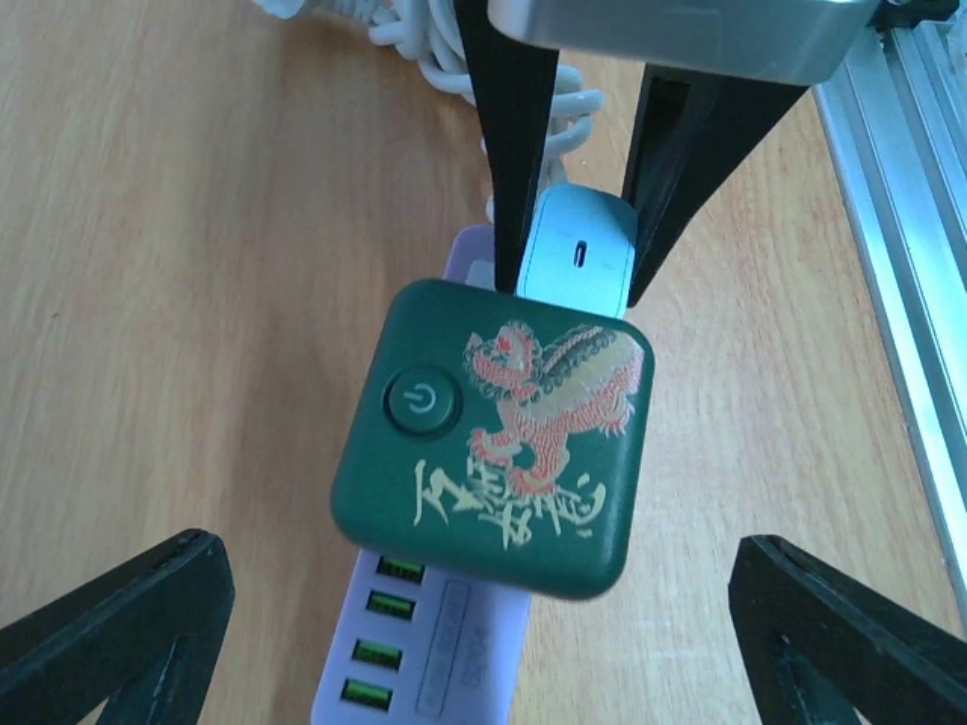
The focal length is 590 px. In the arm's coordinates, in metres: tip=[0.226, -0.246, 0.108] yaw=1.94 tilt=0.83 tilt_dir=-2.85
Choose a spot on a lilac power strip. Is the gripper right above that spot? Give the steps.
Lilac power strip: pixel (422, 651)
Going straight down, the gripper lands at: (478, 569)
Error right in the image ≈ -0.010 m
Error up in the image ≈ -0.015 m
Image right, in the arm's axes = (cos(yaw), sin(yaw)) = (cos(1.94), sin(1.94)) = (-0.361, 0.933)
Image up, in the arm's axes = (-sin(yaw), cos(yaw)) = (-0.933, -0.361)
Move = error right × image right + error up × image up = -0.010 × (-0.361, 0.933) + (-0.015) × (-0.933, -0.361) = (0.018, -0.004) m
New position = tip + move = (0.226, -0.246) + (0.018, -0.004) = (0.244, -0.250) m
Distance to move = √(0.018² + (-0.004)²) = 0.018 m
Lined up (within 0.02 m)? 0.018 < 0.02, so yes
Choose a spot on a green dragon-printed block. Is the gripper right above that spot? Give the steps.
Green dragon-printed block: pixel (497, 437)
Going straight down, the gripper lands at: (478, 569)
Error right in the image ≈ 0.003 m
Error up in the image ≈ 0.024 m
Image right, in the arm's axes = (cos(yaw), sin(yaw)) = (cos(1.94), sin(1.94)) = (-0.361, 0.933)
Image up, in the arm's axes = (-sin(yaw), cos(yaw)) = (-0.933, -0.361)
Move = error right × image right + error up × image up = 0.003 × (-0.361, 0.933) + 0.024 × (-0.933, -0.361) = (-0.023, -0.006) m
New position = tip + move = (0.226, -0.246) + (-0.023, -0.006) = (0.203, -0.252) m
Distance to move = √((-0.023)² + (-0.006)²) = 0.024 m
Lined up (within 0.02 m)? 0.024 ≥ 0.02, so no
